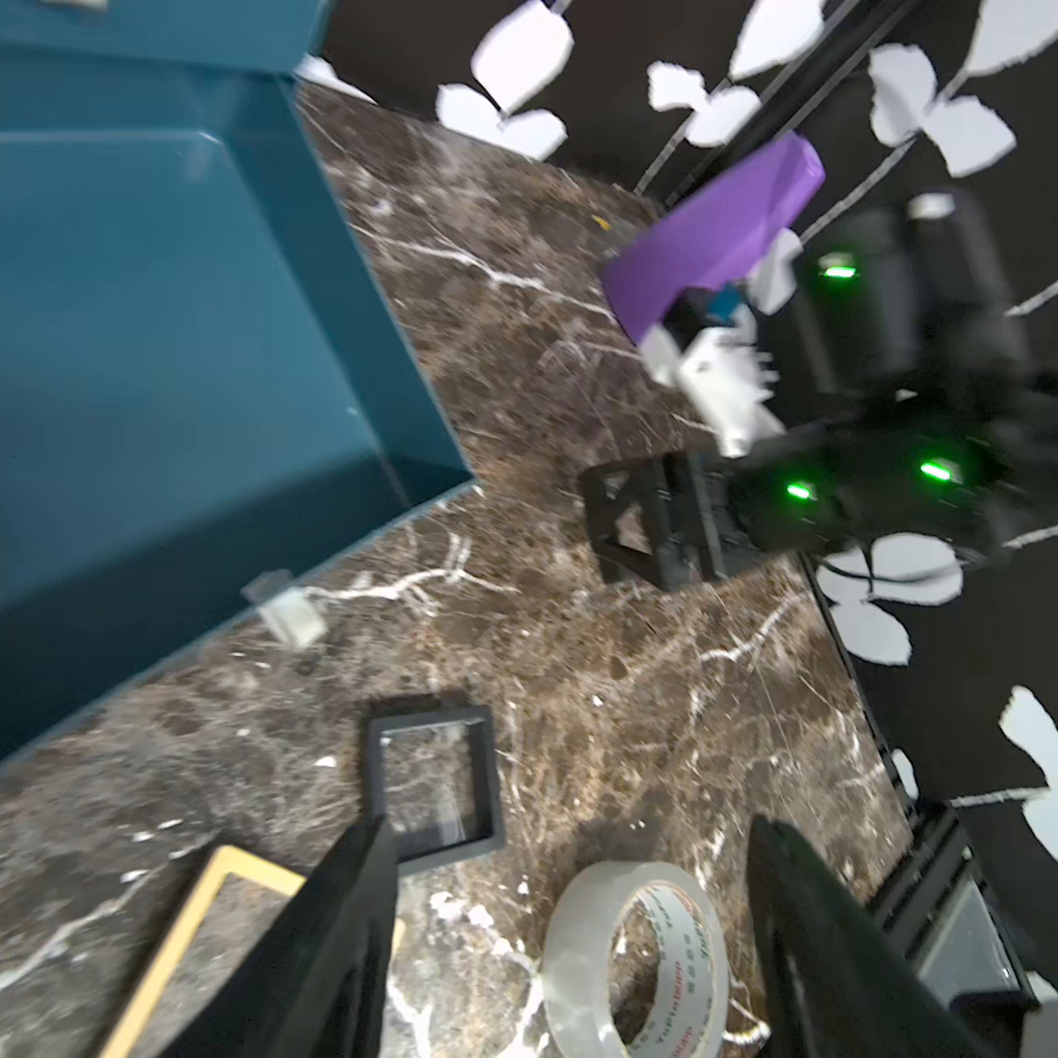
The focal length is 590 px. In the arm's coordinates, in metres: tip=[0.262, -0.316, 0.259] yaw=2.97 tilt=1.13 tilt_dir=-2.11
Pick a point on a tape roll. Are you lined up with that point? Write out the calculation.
Tape roll: at (690, 1001)
Spot straight below the gripper: (260, 874)
Error right in the picture ≈ 0.235 m
Error up in the picture ≈ -0.057 m
Picture right, in the arm's axes = (cos(yaw), sin(yaw)) = (cos(2.97), sin(2.97)) = (-0.985, 0.171)
Picture up, in the arm's axes = (-sin(yaw), cos(yaw)) = (-0.171, -0.985)
Move = error right × picture right + error up × picture up = 0.235 × (-0.985, 0.171) + (-0.057) × (-0.171, -0.985) = (-0.222, 0.096) m
Goal = tip + move = (0.262, -0.316) + (-0.222, 0.096) = (0.040, -0.220) m
Length of the move = √((-0.222)² + 0.096²) = 0.242 m
Lined up (within 0.02 m)? 0.242 ≥ 0.02, so no
